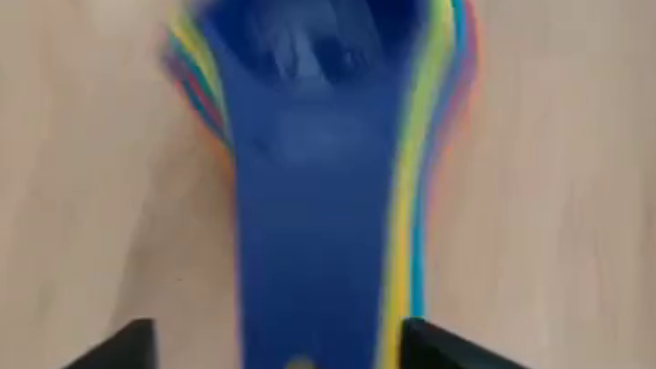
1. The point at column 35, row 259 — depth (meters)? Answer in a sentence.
The distance from the camera to the point at column 35, row 259 is 0.20 m.
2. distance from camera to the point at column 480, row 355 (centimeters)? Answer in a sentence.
The depth of the point at column 480, row 355 is 9 cm.
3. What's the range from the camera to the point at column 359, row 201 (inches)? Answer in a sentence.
Along the camera's viewing axis, the point at column 359, row 201 is 6 in out.
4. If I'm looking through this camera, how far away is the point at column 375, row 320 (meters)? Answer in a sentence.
Measured from the camera, the point at column 375, row 320 is 0.14 m away.
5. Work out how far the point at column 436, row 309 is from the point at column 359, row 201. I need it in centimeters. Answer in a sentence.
Between the point at column 436, row 309 and the point at column 359, row 201, the distance is 8 cm.
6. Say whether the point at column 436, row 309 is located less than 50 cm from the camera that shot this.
Yes.
